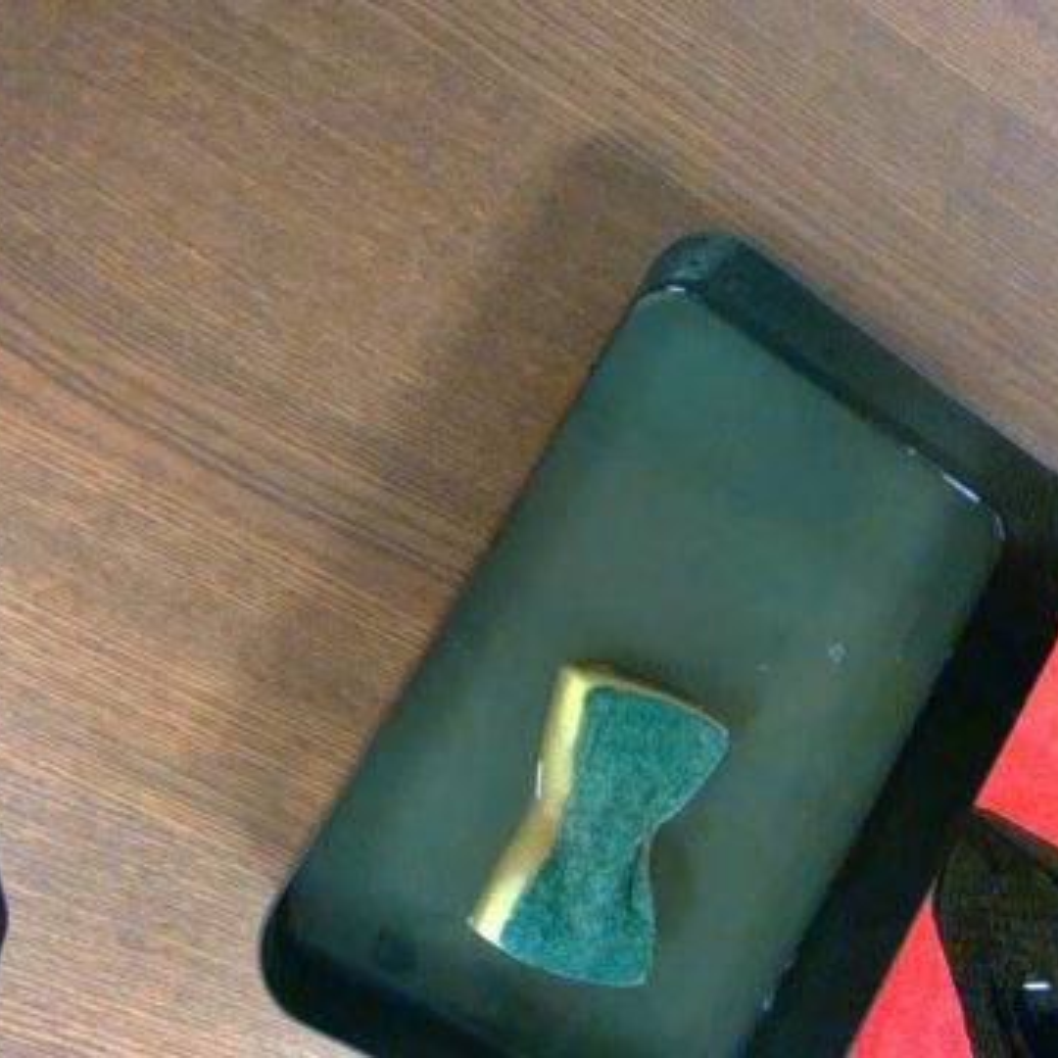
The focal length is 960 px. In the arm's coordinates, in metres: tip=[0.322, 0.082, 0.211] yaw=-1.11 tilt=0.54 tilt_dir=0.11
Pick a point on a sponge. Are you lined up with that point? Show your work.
Sponge: at (633, 750)
Going straight down, the gripper lands at: (339, 663)
Offset right in the image ≈ 0.091 m
Offset up in the image ≈ -0.026 m
Image right, in the arm's axes = (cos(yaw), sin(yaw)) = (cos(-1.11), sin(-1.11)) = (0.445, -0.896)
Image up, in the arm's axes = (-sin(yaw), cos(yaw)) = (0.896, 0.445)
Move = offset right × image right + offset up × image up = 0.091 × (0.445, -0.896) + (-0.026) × (0.896, 0.445) = (0.017, -0.093) m
Goal = tip + move = (0.322, 0.082) + (0.017, -0.093) = (0.339, -0.011) m
Distance to move = √(0.017² + (-0.093)²) = 0.095 m
Lined up (within 0.02 m)? 0.095 ≥ 0.02, so no
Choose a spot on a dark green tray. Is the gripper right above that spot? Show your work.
Dark green tray: at (789, 545)
Going straight down, the gripper lands at: (339, 663)
Offset right in the image ≈ 0.160 m
Offset up in the image ≈ 0.041 m
Image right, in the arm's axes = (cos(yaw), sin(yaw)) = (cos(-1.11), sin(-1.11)) = (0.445, -0.896)
Image up, in the arm's axes = (-sin(yaw), cos(yaw)) = (0.896, 0.445)
Move = offset right × image right + offset up × image up = 0.160 × (0.445, -0.896) + 0.041 × (0.896, 0.445) = (0.108, -0.125) m
Goal = tip + move = (0.322, 0.082) + (0.108, -0.125) = (0.430, -0.043) m
Distance to move = √(0.108² + (-0.125)²) = 0.165 m
Lined up (within 0.02 m)? 0.165 ≥ 0.02, so no
